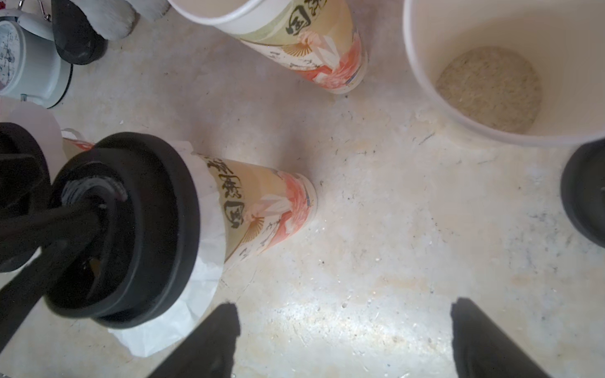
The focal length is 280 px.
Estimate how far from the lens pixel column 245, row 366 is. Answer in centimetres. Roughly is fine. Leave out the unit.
34
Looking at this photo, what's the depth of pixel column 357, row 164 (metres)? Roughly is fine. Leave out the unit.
0.28
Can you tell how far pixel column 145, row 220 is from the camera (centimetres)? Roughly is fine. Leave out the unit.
13
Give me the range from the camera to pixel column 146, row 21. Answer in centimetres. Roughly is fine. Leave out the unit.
41
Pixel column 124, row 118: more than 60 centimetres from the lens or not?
No
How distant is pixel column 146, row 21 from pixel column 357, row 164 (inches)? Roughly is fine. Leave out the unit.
14
